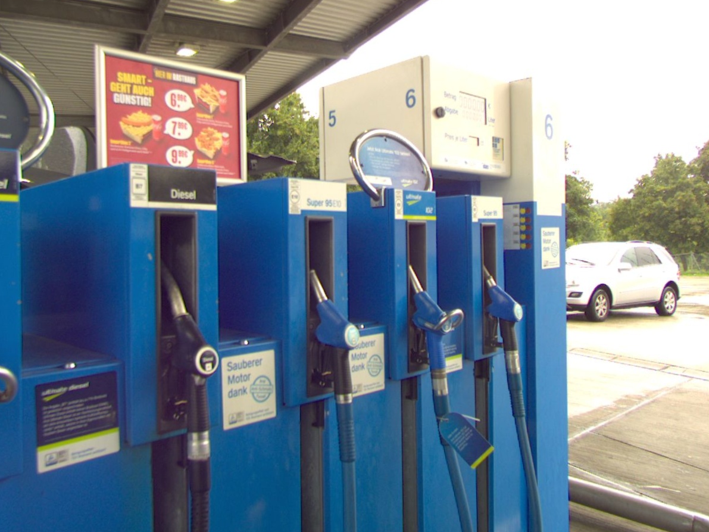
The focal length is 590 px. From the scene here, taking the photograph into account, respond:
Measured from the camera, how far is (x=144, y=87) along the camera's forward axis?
1335 millimetres

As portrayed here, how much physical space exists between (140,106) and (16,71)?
1.18ft

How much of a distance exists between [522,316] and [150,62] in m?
13.3

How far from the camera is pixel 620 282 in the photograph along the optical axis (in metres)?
13.8

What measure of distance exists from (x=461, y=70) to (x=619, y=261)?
44.5ft

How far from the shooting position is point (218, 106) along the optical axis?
1.63 meters

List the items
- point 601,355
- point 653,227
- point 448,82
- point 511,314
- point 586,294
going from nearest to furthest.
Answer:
point 448,82, point 601,355, point 586,294, point 511,314, point 653,227

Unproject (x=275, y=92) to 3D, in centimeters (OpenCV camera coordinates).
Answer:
(-21, -44, 153)

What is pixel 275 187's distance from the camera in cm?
172

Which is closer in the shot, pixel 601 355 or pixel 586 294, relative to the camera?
pixel 601 355

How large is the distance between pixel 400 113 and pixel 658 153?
59.3 metres

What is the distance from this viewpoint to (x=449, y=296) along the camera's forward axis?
19.3m

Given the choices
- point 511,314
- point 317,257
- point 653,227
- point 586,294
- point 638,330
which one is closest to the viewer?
point 317,257

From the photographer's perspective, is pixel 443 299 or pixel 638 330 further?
pixel 443 299

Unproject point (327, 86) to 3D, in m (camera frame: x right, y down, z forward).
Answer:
(-0.11, -0.66, 2.24)

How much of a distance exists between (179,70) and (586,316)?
13.9m

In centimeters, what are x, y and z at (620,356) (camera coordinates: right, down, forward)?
(373, 123, 888)

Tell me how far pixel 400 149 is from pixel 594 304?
12576 millimetres

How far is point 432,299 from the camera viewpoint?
59.5 ft

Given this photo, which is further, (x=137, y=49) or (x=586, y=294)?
(x=586, y=294)

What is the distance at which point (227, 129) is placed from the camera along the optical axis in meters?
1.65

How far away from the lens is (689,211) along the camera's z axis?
52.0 metres

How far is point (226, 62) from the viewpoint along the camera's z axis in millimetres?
1511
